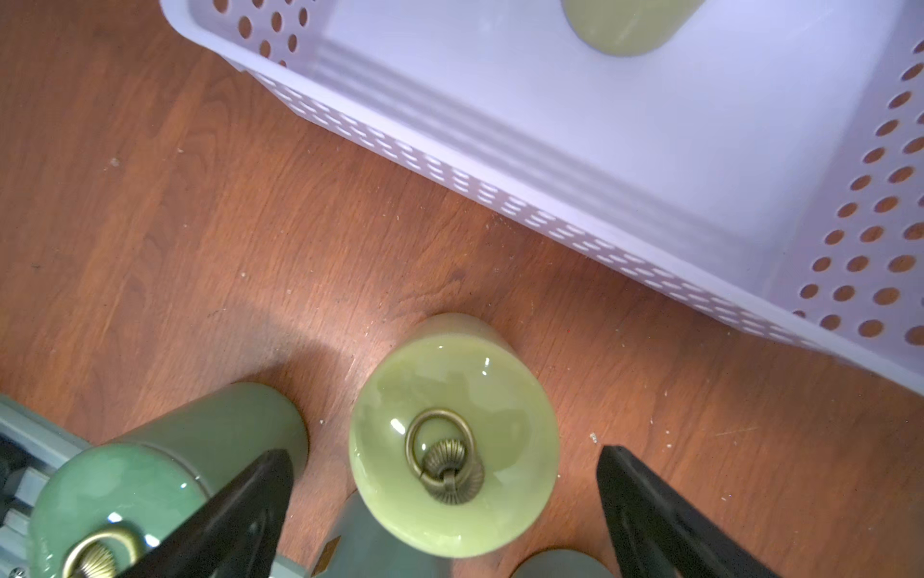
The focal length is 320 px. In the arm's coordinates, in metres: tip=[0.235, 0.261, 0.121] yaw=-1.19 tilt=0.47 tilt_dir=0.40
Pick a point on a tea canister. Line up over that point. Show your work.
Tea canister: at (453, 434)
Going straight down, the gripper lands at: (450, 444)
Error right in the picture ≈ 0.001 m
Error up in the picture ≈ 0.002 m
Picture right, in the arm's axes = (cos(yaw), sin(yaw)) = (cos(-1.19), sin(-1.19)) = (0.372, -0.928)
Picture up, in the arm's axes = (-sin(yaw), cos(yaw)) = (0.928, 0.372)
Move = error right · picture right + error up · picture up = 0.001 · (0.372, -0.928) + 0.002 · (0.928, 0.372) = (0.002, 0.000) m
Target = tip + move = (0.235, 0.261) + (0.002, 0.000) = (0.237, 0.261) m
Distance to move = √(0.002² + 0.000²) = 0.002 m
Lined up already (within 0.02 m)? 0.002 < 0.02, so yes
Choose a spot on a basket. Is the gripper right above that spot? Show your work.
Basket: at (451, 164)
Going straight down, the gripper lands at: (450, 444)
Error right in the picture ≈ -0.001 m
Error up in the picture ≈ 0.093 m
Picture right, in the arm's axes = (cos(yaw), sin(yaw)) = (cos(-1.19), sin(-1.19)) = (0.372, -0.928)
Picture up, in the arm's axes = (-sin(yaw), cos(yaw)) = (0.928, 0.372)
Move = error right · picture right + error up · picture up = -0.001 · (0.372, -0.928) + 0.093 · (0.928, 0.372) = (0.086, 0.036) m
Target = tip + move = (0.235, 0.261) + (0.086, 0.036) = (0.321, 0.297) m
Distance to move = √(0.086² + 0.036²) = 0.093 m
Lined up (within 0.02 m)? 0.093 ≥ 0.02, so no
